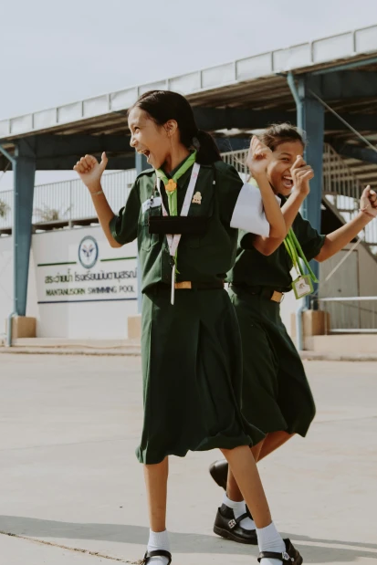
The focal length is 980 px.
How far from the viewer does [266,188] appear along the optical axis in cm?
331

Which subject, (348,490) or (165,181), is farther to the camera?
(348,490)

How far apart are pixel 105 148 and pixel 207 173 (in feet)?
86.5

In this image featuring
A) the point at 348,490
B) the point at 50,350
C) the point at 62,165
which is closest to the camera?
the point at 348,490

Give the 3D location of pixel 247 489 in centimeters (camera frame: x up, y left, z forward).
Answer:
(-68, -20, 325)

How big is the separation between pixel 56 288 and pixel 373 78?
43.1 feet

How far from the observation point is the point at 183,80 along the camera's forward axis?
74.9ft

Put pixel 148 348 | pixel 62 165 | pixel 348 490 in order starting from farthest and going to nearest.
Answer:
pixel 62 165, pixel 348 490, pixel 148 348

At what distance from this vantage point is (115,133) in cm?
2921

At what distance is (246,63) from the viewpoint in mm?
21363

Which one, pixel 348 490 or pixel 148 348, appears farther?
pixel 348 490

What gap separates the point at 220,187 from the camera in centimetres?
338

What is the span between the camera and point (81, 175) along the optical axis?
146 inches

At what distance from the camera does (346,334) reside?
21.1 metres

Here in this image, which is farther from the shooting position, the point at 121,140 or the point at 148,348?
the point at 121,140

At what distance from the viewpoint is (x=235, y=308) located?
3893mm

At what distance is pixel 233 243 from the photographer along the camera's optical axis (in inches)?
135

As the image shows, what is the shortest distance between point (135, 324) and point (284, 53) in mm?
9214

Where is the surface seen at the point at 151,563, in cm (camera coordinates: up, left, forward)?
(-93, 12, 328)

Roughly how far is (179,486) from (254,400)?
1514 millimetres

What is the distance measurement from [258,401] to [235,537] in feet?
1.84

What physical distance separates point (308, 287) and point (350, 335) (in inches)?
669

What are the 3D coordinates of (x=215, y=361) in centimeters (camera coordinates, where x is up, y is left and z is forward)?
(-27, -9, 334)
